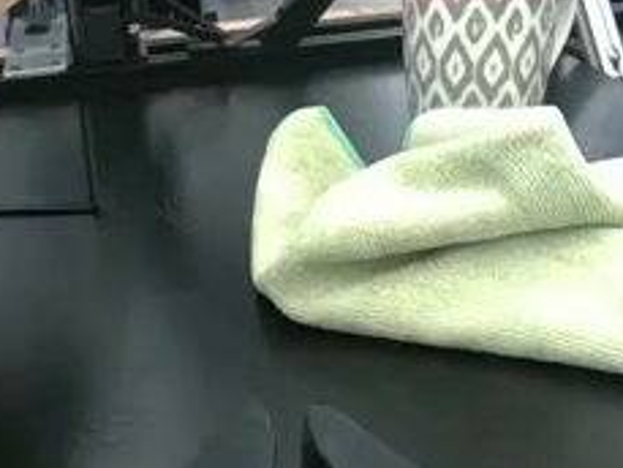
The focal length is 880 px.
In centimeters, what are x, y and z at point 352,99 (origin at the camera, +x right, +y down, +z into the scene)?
(2.7, -9.7, 65.9)

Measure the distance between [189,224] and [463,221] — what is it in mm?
168

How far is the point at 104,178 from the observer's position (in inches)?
21.46

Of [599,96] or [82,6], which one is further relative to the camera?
[82,6]

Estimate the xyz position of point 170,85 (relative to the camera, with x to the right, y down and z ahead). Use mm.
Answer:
(-114, -117, 700)

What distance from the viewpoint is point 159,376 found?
0.36 m

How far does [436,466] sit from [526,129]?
145mm

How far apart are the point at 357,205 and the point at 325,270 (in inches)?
1.25

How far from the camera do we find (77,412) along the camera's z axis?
0.34 metres

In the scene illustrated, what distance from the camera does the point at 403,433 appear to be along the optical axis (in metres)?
0.33

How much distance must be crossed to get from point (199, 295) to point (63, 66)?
0.35m

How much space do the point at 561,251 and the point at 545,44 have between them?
160mm

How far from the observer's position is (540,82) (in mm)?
513

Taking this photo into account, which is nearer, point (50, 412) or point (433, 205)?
point (50, 412)

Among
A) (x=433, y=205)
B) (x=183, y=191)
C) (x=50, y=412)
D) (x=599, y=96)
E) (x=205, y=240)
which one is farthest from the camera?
(x=599, y=96)

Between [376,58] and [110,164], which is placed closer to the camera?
[110,164]

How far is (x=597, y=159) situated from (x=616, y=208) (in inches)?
6.03

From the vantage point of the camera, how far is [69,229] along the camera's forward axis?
481 millimetres

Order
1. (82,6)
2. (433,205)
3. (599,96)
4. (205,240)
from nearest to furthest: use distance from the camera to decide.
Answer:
1. (433,205)
2. (205,240)
3. (599,96)
4. (82,6)

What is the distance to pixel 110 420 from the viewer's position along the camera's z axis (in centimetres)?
33.6

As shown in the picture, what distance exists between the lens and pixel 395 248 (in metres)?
0.38

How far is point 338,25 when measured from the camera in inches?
30.42

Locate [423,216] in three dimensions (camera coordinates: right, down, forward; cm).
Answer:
(4.5, -0.7, 38.1)
